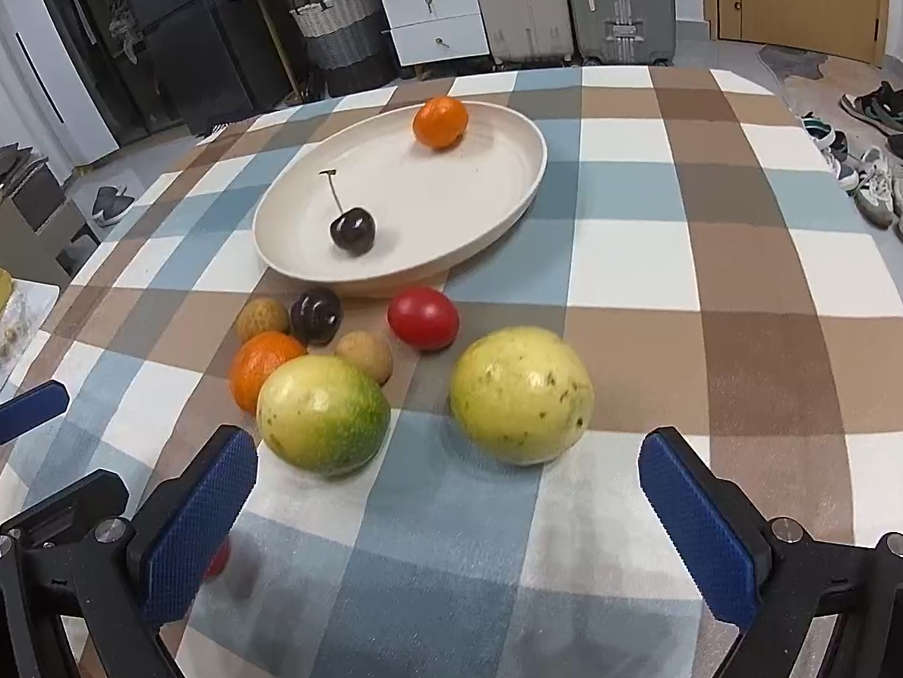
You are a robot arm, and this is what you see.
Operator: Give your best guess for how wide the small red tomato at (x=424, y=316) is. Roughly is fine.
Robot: About 4 cm.
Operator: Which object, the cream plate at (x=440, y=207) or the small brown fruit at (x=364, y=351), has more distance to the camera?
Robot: The farther one is the cream plate.
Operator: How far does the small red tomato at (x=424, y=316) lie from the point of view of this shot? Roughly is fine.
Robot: 23 cm from the camera.
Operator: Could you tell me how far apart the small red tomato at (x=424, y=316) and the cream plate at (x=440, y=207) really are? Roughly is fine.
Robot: That's roughly 12 cm.
